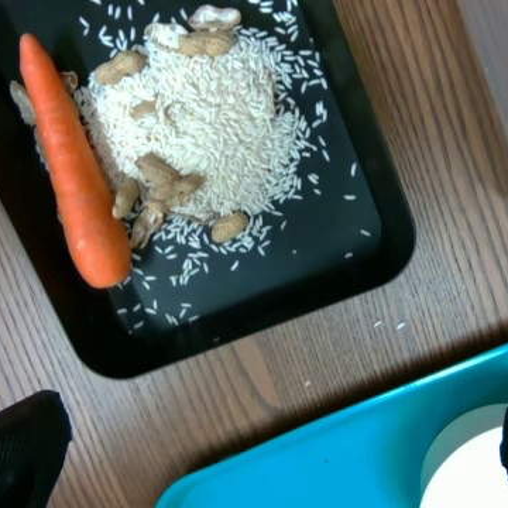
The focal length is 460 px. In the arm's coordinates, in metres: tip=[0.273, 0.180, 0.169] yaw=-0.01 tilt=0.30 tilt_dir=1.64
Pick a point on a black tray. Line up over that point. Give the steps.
Black tray: pixel (287, 282)
Going straight down, the gripper lands at: (292, 268)
Gap right in the image ≈ -0.003 m
Gap up in the image ≈ -0.009 m
Image right, in the arm's axes = (cos(yaw), sin(yaw)) = (cos(-0.01), sin(-0.01)) = (1.000, -0.010)
Image up, in the arm's axes = (-sin(yaw), cos(yaw)) = (0.010, 1.000)
Move = gap right × image right + gap up × image up = -0.003 × (1.000, -0.010) + (-0.009) × (0.010, 1.000) = (-0.003, -0.009) m
Goal = tip + move = (0.273, 0.180) + (-0.003, -0.009) = (0.270, 0.171) m
Distance to move = √((-0.003)² + (-0.009)²) = 0.009 m
Lined up before moving (within 0.02 m)? 0.009 < 0.02, so yes
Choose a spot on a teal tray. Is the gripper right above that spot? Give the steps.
Teal tray: pixel (343, 463)
Going straight down, the gripper lands at: (292, 268)
Gap right in the image ≈ 0.034 m
Gap up in the image ≈ -0.124 m
Image right, in the arm's axes = (cos(yaw), sin(yaw)) = (cos(-0.01), sin(-0.01)) = (1.000, -0.010)
Image up, in the arm's axes = (-sin(yaw), cos(yaw)) = (0.010, 1.000)
Move = gap right × image right + gap up × image up = 0.034 × (1.000, -0.010) + (-0.124) × (0.010, 1.000) = (0.033, -0.124) m
Goal = tip + move = (0.273, 0.180) + (0.033, -0.124) = (0.306, 0.056) m
Distance to move = √(0.033² + (-0.124)²) = 0.128 m
Lined up (within 0.02 m)? 0.128 ≥ 0.02, so no
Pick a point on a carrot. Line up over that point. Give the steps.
Carrot: pixel (95, 232)
Going straight down, the gripper lands at: (292, 268)
Gap right in the image ≈ -0.103 m
Gap up in the image ≈ 0.022 m
Image right, in the arm's axes = (cos(yaw), sin(yaw)) = (cos(-0.01), sin(-0.01)) = (1.000, -0.010)
Image up, in the arm's axes = (-sin(yaw), cos(yaw)) = (0.010, 1.000)
Move = gap right × image right + gap up × image up = -0.103 × (1.000, -0.010) + 0.022 × (0.010, 1.000) = (-0.103, 0.023) m
Goal = tip + move = (0.273, 0.180) + (-0.103, 0.023) = (0.170, 0.203) m
Distance to move = √((-0.103)² + 0.023²) = 0.106 m
Lined up before moving (within 0.02 m)? 0.106 ≥ 0.02, so no
